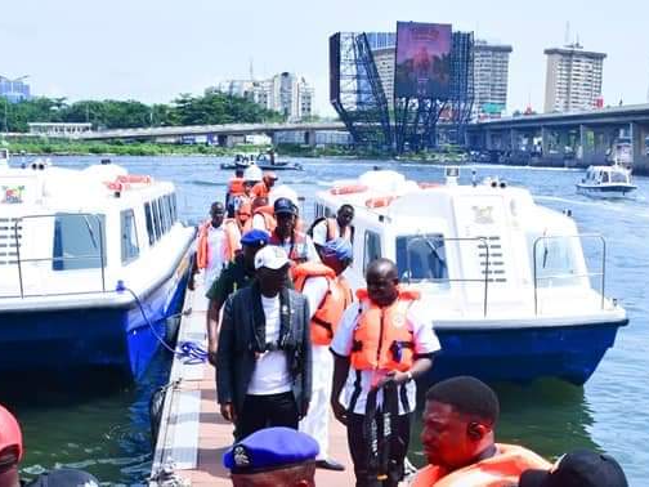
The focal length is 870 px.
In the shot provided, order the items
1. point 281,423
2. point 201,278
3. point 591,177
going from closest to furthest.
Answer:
point 281,423, point 201,278, point 591,177

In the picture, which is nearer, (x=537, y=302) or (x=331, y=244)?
(x=331, y=244)

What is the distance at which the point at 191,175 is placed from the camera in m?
71.3

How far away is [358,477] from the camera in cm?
553

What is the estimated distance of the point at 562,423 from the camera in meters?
10.4

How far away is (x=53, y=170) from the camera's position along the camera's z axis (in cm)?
1124

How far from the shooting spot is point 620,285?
2131cm

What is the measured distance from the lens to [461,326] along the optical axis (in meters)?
9.36

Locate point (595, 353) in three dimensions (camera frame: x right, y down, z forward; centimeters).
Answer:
(312, 127, 990)

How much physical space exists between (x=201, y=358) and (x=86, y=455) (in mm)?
1560

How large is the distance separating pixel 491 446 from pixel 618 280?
20.1 meters

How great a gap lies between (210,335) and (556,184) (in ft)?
205

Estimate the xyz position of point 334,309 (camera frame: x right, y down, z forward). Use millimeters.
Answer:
(66, 446, 5820)

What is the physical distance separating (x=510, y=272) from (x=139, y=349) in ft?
15.1

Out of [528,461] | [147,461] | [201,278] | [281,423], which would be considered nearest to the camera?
[528,461]

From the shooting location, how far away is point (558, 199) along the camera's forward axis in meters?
49.0

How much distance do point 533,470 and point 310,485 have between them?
0.70 meters

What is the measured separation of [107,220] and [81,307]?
157 cm

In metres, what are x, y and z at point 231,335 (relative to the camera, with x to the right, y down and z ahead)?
(-0.57, 0.56, 5.27)

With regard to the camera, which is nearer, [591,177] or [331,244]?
[331,244]

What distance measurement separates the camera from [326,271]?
5.84 m

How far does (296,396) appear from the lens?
548cm

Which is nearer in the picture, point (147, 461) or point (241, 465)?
point (241, 465)
